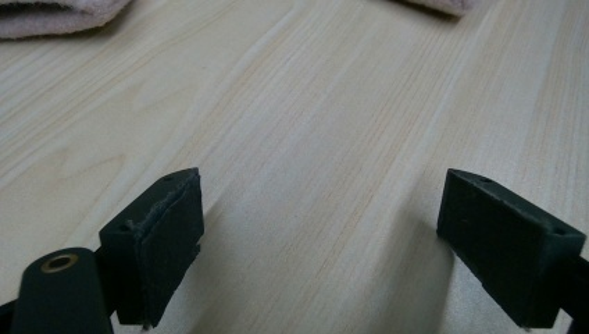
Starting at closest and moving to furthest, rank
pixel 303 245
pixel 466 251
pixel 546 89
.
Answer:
pixel 466 251, pixel 303 245, pixel 546 89

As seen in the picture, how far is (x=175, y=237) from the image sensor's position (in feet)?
0.240

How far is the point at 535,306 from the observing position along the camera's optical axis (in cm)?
6.2

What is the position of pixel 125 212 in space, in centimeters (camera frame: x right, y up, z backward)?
(-3.7, -1.0, -6.5)

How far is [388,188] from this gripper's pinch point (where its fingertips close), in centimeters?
2.5

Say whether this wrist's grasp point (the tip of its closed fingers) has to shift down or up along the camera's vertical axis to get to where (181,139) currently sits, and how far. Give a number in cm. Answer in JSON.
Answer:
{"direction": "up", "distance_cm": 1.8}

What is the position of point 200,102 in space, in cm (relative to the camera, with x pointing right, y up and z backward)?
(-4.0, 2.8, -12.9)

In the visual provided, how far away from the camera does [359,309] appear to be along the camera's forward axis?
0.300 feet

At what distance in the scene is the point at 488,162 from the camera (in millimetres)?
116

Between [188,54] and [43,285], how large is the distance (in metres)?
0.117

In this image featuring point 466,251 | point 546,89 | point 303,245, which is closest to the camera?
point 466,251

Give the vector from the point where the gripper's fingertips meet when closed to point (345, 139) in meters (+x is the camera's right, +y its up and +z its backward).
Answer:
(0.011, 0.018, -0.007)

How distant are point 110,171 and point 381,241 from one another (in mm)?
102

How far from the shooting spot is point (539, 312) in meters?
0.063

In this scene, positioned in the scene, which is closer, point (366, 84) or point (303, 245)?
point (303, 245)

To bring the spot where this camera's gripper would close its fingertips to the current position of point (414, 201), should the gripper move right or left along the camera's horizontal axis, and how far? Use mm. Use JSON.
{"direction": "right", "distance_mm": 34}

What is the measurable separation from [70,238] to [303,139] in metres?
0.089

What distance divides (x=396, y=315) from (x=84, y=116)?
14.0 cm

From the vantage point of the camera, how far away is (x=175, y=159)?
0.116 meters

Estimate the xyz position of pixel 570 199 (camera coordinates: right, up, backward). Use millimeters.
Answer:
(100, -12, -109)

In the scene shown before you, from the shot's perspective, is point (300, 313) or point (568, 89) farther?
point (568, 89)

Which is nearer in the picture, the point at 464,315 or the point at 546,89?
the point at 464,315

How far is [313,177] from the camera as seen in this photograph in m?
0.113

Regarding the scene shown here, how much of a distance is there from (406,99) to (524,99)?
0.171 ft

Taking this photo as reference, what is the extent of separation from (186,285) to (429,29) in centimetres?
16.0

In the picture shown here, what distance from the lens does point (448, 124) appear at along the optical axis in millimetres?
124

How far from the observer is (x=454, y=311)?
0.091m
